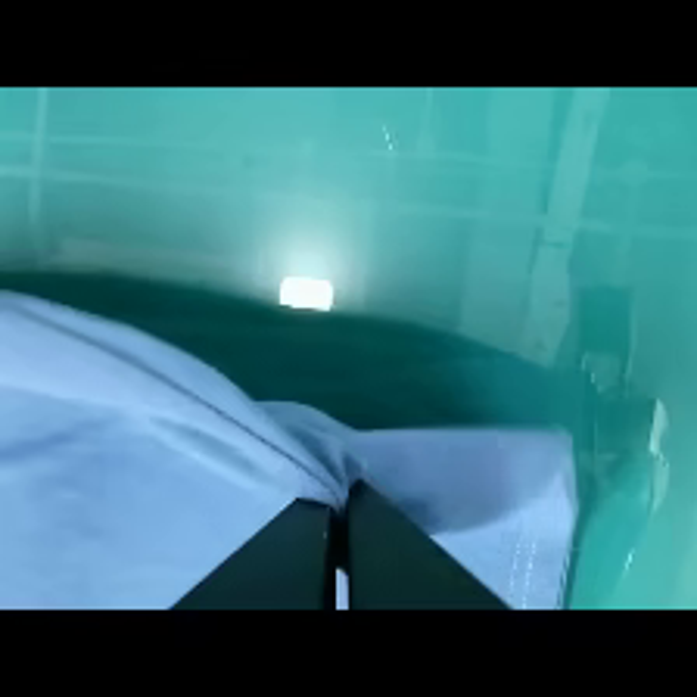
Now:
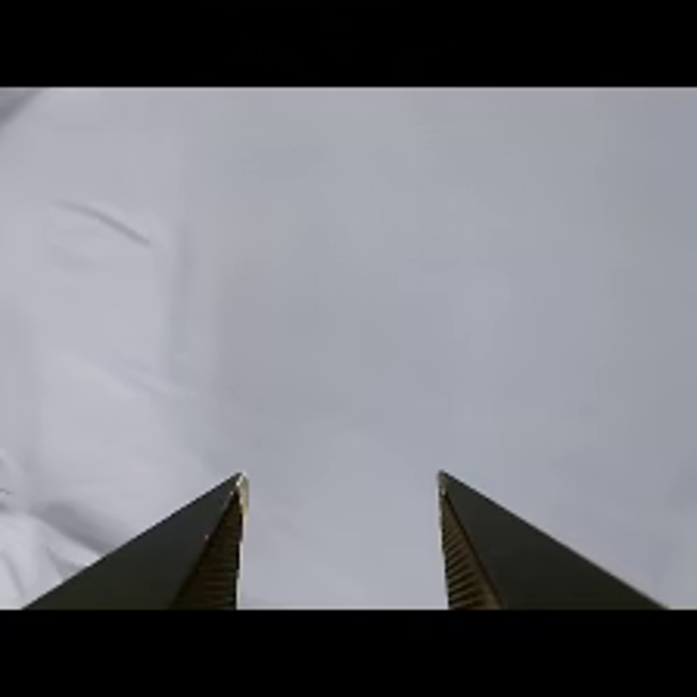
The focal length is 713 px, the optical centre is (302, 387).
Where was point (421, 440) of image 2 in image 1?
out of view
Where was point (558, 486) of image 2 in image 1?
out of view
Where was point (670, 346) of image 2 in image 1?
out of view
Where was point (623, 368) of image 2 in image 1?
out of view
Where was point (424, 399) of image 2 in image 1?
out of view
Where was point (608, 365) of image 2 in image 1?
out of view
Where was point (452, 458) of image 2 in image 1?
out of view
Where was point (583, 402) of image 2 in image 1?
out of view
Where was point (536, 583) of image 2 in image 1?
on the gripper
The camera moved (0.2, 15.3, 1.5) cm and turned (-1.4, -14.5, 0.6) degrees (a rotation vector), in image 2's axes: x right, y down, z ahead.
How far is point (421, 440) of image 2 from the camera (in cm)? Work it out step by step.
Same point in image 1: out of view, so can't triangulate
Depth ≈ 35.9 cm
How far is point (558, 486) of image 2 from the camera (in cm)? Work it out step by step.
Same point in image 1: out of view, so can't triangulate
Depth ≈ 32.5 cm
